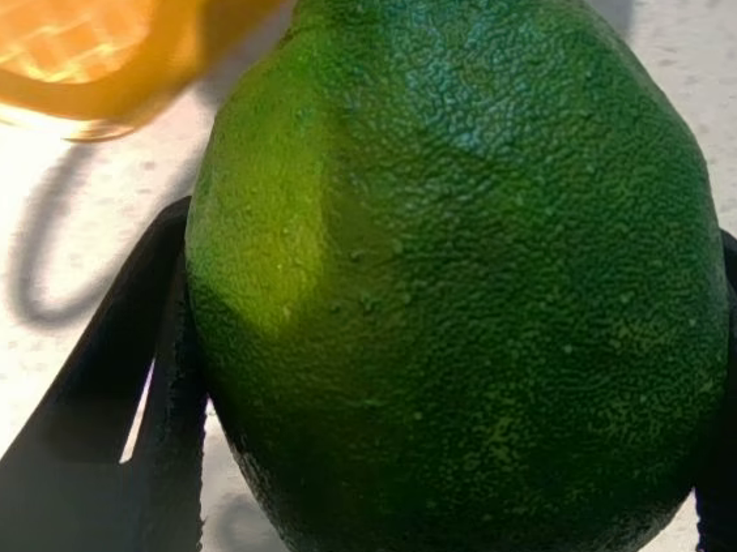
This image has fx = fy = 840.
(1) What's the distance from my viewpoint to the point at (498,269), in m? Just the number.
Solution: 0.074
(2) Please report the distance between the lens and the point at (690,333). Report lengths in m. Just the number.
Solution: 0.084
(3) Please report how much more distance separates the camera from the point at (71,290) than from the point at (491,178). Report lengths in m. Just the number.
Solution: 0.180
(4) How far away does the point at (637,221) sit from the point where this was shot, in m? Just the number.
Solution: 0.078
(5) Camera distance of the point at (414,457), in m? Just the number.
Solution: 0.079
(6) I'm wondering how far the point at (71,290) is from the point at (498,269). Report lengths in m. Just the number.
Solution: 0.205
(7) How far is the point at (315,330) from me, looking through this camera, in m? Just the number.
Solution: 0.078
